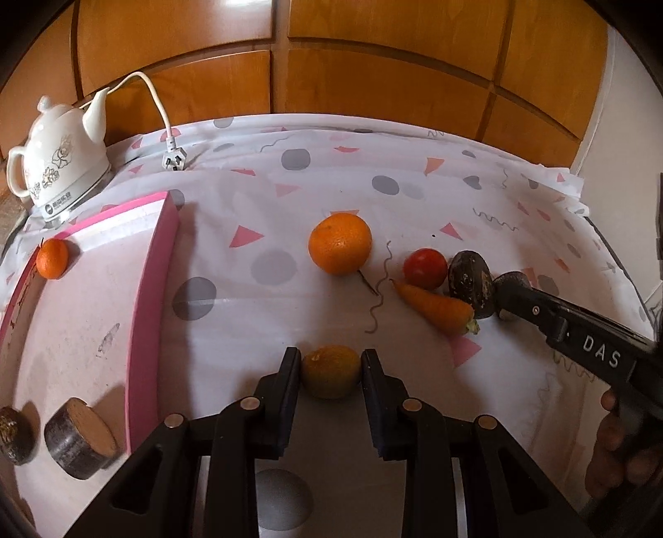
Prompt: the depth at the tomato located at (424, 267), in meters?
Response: 0.15 m

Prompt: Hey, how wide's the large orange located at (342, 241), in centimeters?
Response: 4 cm

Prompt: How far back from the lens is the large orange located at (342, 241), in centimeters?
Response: 15 cm

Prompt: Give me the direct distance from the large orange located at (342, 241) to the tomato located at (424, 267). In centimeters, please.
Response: 6 cm

